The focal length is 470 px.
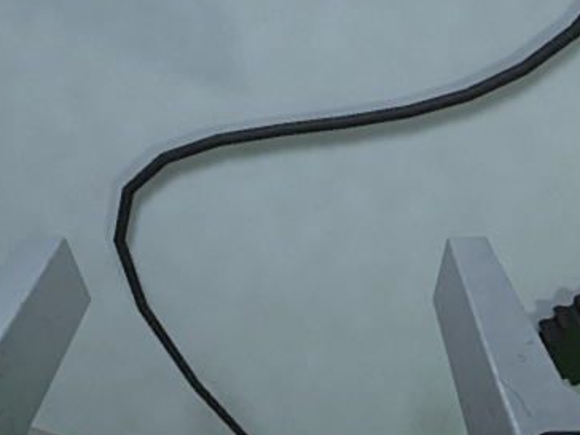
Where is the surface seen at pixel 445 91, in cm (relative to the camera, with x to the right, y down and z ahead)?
(4.1, -3.4, 12.0)

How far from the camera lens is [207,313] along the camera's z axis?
17.7 cm

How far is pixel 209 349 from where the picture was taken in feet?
0.624

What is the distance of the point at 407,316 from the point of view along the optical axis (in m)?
0.175

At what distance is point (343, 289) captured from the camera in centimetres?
16.7

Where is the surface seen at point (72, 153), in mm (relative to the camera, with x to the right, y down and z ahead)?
(-62, -18, 137)

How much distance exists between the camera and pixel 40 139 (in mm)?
135

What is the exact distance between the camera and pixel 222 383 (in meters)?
0.204

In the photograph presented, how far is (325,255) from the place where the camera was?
15.8 cm

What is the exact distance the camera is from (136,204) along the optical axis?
0.148 metres

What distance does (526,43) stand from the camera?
0.112 metres
